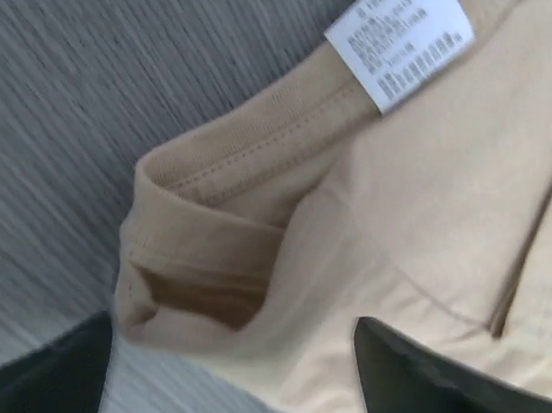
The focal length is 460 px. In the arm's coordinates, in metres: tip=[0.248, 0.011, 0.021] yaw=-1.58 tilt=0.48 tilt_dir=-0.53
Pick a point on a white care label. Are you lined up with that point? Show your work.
White care label: at (399, 39)
Spot straight below the gripper: (236, 327)
Offset right in the image ≈ 0.047 m
Offset up in the image ≈ 0.084 m
Image right, in the arm's axes = (cos(yaw), sin(yaw)) = (cos(-1.58), sin(-1.58)) = (-0.009, -1.000)
Image up, in the arm's axes = (-sin(yaw), cos(yaw)) = (1.000, -0.009)
Move = offset right × image right + offset up × image up = 0.047 × (-0.009, -1.000) + 0.084 × (1.000, -0.009) = (0.084, -0.048) m
Target = tip + move = (0.248, 0.011) + (0.084, -0.048) = (0.332, -0.037) m
Distance to move = √(0.084² + (-0.048)²) = 0.097 m
Lined up (within 0.02 m)? 0.097 ≥ 0.02, so no
